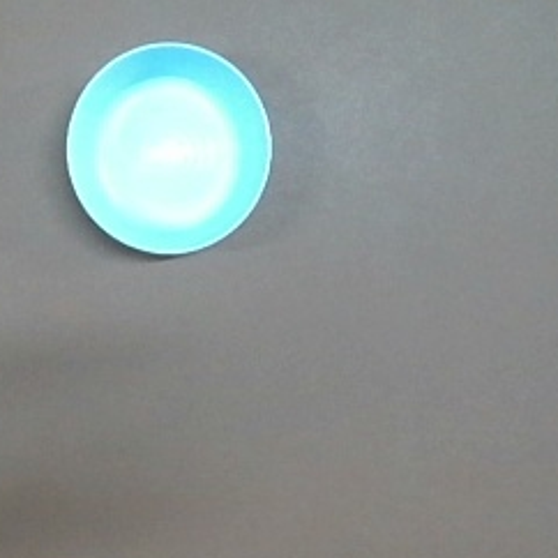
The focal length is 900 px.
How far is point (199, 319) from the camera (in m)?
0.58
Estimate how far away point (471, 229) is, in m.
0.57
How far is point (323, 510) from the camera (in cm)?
60.5
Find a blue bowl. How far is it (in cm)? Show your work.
Location: (171, 151)
Edge pixels: (169, 42), (169, 257)
Apparent size = 257 − 42 = 215 px
Real size ≈ 12.3 cm
Depth = focal length × real size / apparent size = 900 × 12.3 / 215 = 51.5 cm
